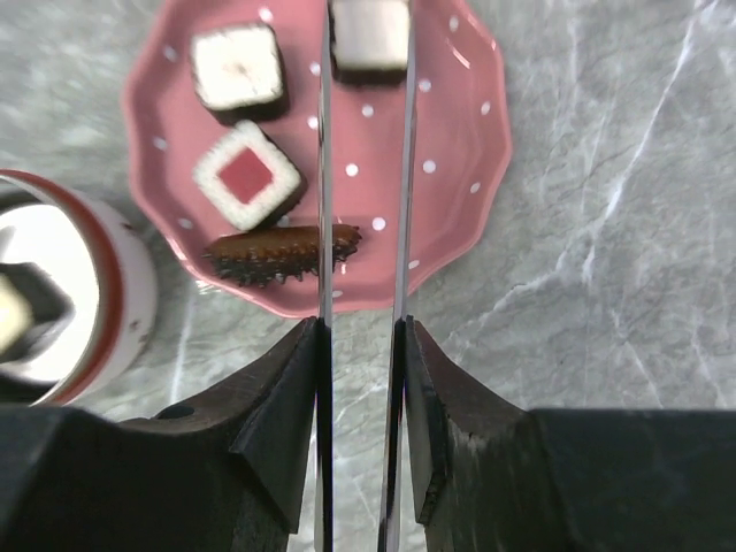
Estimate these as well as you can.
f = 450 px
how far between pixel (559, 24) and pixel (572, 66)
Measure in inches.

1.0

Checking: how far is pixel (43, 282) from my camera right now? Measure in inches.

9.4

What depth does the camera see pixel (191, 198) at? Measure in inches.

9.4

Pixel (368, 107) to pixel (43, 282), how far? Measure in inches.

7.8

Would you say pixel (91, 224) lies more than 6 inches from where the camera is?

Yes

